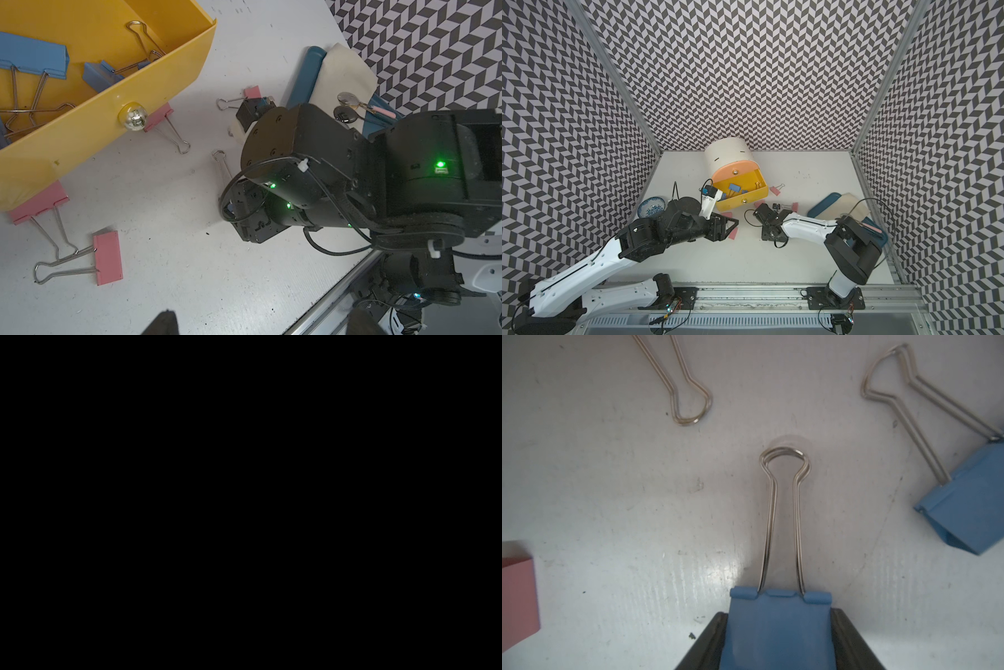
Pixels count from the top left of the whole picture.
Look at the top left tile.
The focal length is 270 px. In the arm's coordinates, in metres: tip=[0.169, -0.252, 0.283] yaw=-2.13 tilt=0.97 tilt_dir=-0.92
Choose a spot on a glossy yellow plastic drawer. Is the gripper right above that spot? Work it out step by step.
Glossy yellow plastic drawer: at (52, 145)
Spot straight below the gripper: (147, 299)
Error right in the image ~ -0.096 m
Error up in the image ~ 0.092 m
Image right, in the arm's axes = (cos(yaw), sin(yaw)) = (cos(-2.13), sin(-2.13)) = (-0.531, -0.848)
Image up, in the arm's axes = (-sin(yaw), cos(yaw)) = (0.848, -0.531)
Move = error right * image right + error up * image up = -0.096 * (-0.531, -0.848) + 0.092 * (0.848, -0.531) = (0.129, 0.033) m
New position = tip + move = (0.169, -0.252) + (0.129, 0.033) = (0.298, -0.219) m
Distance to move = sqrt(0.129**2 + 0.033**2) = 0.133 m
Lined up (within 0.02 m)? 0.133 >= 0.02, so no
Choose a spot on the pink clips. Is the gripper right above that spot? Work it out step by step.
Pink clips: at (108, 258)
Spot straight below the gripper: (147, 299)
Error right in the image ~ -0.049 m
Error up in the image ~ 0.039 m
Image right, in the arm's axes = (cos(yaw), sin(yaw)) = (cos(-2.13), sin(-2.13)) = (-0.531, -0.848)
Image up, in the arm's axes = (-sin(yaw), cos(yaw)) = (0.848, -0.531)
Move = error right * image right + error up * image up = -0.049 * (-0.531, -0.848) + 0.039 * (0.848, -0.531) = (0.059, 0.021) m
New position = tip + move = (0.169, -0.252) + (0.059, 0.021) = (0.228, -0.231) m
Distance to move = sqrt(0.059**2 + 0.021**2) = 0.063 m
Lined up (within 0.02 m)? 0.063 >= 0.02, so no
